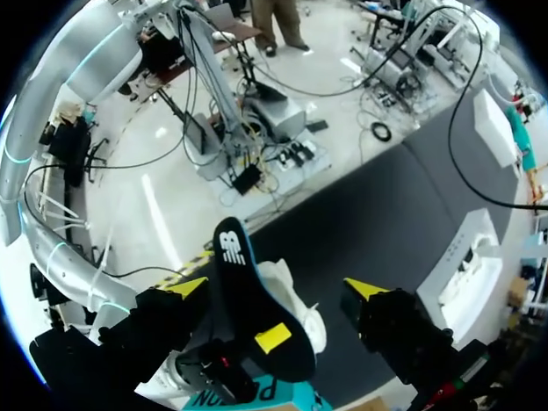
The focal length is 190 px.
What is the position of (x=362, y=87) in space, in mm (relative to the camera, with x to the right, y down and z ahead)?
(840, -1154, 1378)

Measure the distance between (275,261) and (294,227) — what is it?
0.325 ft

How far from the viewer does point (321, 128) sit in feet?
4.298

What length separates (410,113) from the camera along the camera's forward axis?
49.53 inches

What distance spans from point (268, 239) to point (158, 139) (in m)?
1.808

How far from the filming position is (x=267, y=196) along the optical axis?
1.182m

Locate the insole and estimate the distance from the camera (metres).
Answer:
[250, 302], 0.217 metres

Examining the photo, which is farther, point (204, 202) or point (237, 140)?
point (204, 202)

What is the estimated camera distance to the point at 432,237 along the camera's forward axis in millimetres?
408

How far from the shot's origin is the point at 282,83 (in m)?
1.489

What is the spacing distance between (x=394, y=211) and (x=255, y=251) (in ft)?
1.315

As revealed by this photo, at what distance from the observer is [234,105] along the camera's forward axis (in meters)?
0.936

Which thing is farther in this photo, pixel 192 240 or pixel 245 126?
pixel 192 240

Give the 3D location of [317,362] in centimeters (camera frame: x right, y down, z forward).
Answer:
(12.4, 45.6, 38.6)

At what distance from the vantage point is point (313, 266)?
17.50 inches

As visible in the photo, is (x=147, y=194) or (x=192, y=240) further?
(x=147, y=194)

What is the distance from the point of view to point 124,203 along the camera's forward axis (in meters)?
1.472

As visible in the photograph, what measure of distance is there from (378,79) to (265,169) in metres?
1.541
